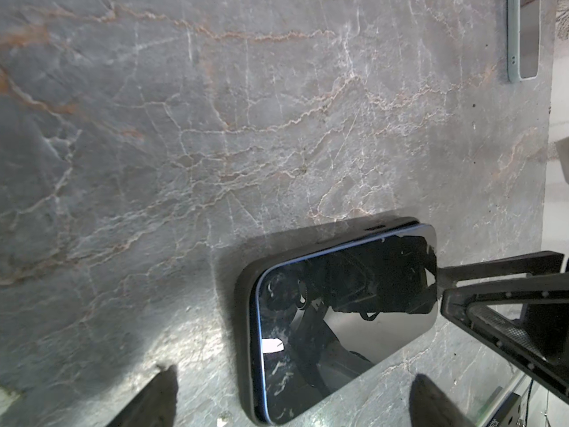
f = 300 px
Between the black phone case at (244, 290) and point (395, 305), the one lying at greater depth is point (395, 305).
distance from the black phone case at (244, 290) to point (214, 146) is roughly 2.3 in
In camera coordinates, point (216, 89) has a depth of 4.8 in.
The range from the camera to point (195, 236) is 4.8 in.
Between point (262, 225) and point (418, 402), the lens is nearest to point (418, 402).
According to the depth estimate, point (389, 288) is 7.0 in from the camera.
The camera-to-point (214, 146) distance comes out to 4.8 in.
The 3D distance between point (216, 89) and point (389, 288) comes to 5.5 in.
